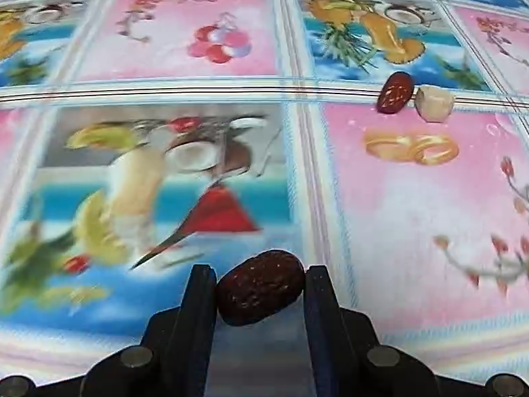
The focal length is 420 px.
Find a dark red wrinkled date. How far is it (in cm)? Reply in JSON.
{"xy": [265, 281], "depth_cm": 11.7}
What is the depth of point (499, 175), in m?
0.193
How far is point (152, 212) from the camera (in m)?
0.171
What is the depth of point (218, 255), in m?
0.159
